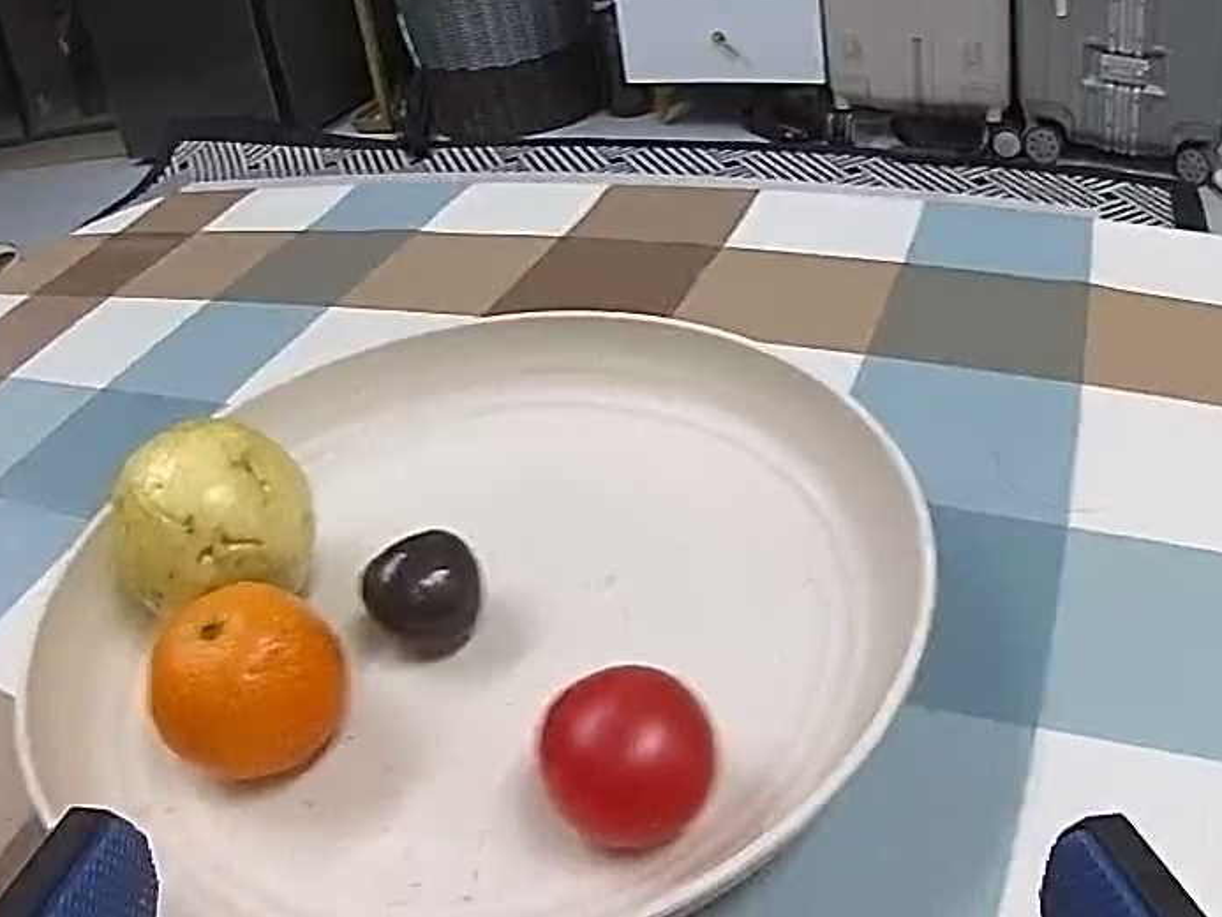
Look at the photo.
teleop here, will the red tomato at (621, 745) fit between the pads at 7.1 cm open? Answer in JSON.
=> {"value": true}
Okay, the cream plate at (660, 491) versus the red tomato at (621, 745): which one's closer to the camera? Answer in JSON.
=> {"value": "red tomato"}
